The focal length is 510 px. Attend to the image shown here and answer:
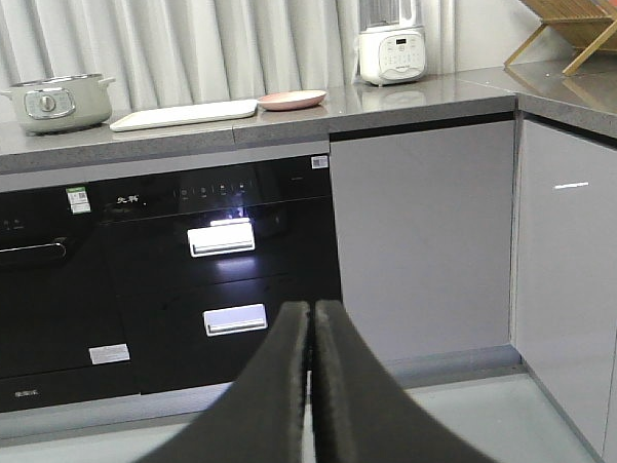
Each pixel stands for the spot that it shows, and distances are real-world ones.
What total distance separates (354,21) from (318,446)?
1.811m

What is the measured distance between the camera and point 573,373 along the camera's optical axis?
1.151 metres

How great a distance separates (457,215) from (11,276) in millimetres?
1148

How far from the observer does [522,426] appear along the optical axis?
1339mm

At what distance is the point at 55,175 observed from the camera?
48.09 inches

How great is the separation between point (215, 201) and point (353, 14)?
0.891 meters

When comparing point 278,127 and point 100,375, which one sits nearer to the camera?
point 278,127

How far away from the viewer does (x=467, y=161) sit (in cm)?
127.8

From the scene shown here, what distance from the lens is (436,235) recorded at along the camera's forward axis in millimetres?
1351

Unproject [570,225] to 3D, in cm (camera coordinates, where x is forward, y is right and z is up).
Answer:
(107.5, 55.1, 1.3)

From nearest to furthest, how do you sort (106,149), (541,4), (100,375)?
(106,149), (100,375), (541,4)

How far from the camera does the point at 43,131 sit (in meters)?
1.377

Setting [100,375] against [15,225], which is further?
[100,375]

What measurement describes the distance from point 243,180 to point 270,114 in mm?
202

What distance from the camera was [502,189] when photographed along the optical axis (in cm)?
131.3

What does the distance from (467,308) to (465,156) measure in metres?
0.445

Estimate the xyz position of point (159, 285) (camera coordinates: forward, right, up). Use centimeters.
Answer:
(135.4, -39.1, -14.3)

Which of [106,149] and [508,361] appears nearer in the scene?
[106,149]

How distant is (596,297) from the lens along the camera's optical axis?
3.318 ft

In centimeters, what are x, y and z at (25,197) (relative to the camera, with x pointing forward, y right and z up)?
(123.7, -68.0, 8.2)

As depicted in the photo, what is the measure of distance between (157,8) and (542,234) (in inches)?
53.95

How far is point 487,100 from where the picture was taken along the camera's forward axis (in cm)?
120.7

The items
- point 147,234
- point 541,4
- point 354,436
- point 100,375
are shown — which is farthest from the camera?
point 541,4
